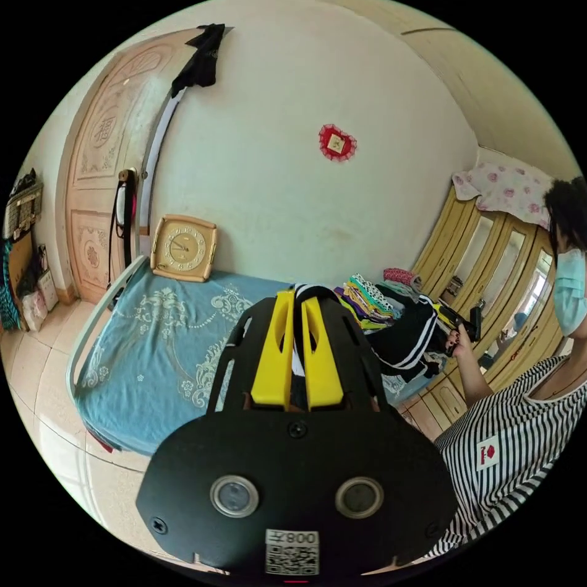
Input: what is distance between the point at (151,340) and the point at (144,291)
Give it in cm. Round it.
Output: 34 cm
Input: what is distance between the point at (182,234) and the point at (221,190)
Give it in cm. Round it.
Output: 35 cm
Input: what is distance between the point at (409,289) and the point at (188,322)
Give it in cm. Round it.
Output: 165 cm
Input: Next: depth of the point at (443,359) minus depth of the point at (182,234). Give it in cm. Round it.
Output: 24 cm
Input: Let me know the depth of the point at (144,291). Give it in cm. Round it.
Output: 71 cm
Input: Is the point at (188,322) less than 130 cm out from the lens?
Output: yes
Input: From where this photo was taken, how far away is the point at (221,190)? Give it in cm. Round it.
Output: 87 cm
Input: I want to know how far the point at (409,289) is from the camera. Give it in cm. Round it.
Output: 134 cm
